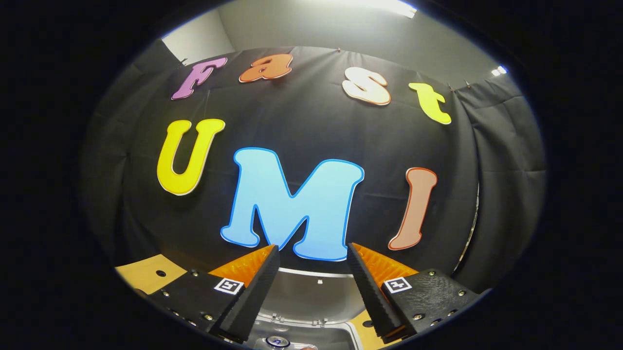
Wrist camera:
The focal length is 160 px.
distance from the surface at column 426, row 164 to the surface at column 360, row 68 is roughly 0.480 metres
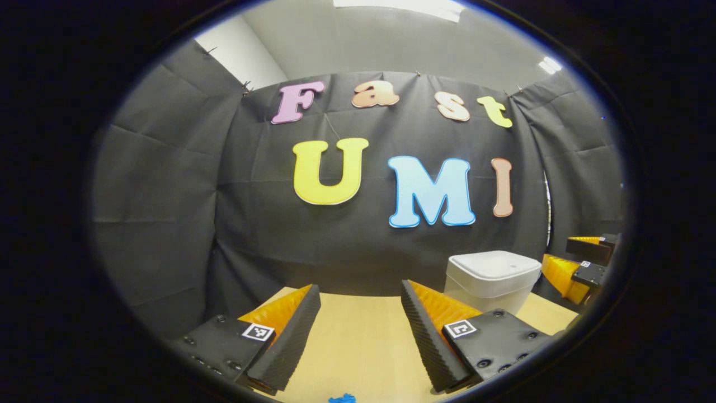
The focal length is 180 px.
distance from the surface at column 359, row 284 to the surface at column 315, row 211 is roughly 0.340 metres
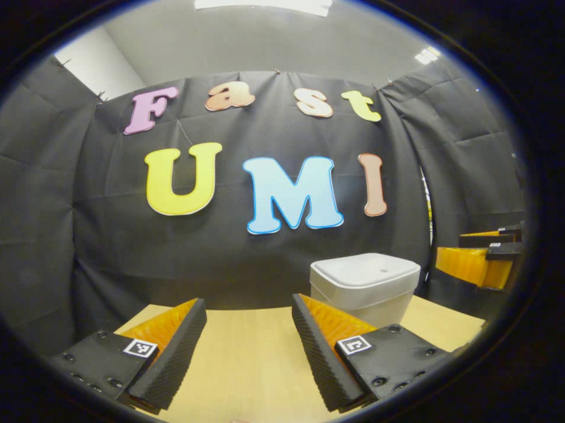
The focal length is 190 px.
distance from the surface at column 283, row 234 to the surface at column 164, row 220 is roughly 0.495 metres
